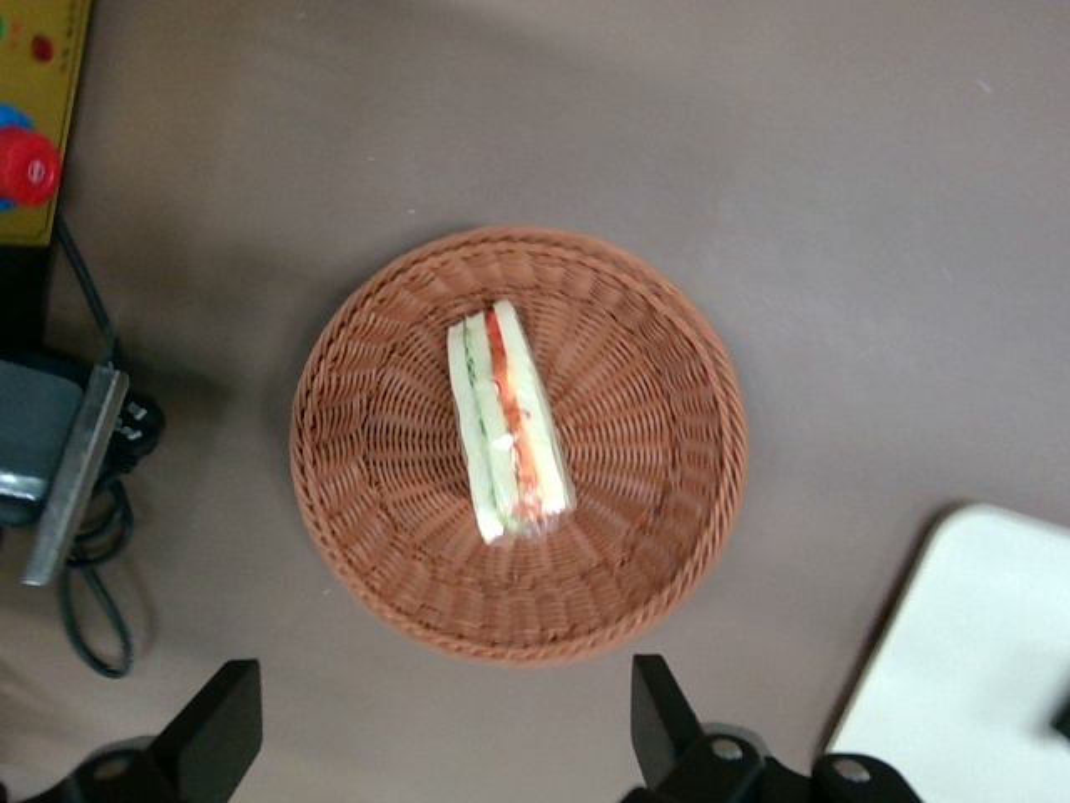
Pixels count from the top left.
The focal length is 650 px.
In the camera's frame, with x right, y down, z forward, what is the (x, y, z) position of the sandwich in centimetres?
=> (-1.8, 0.9, 36.8)
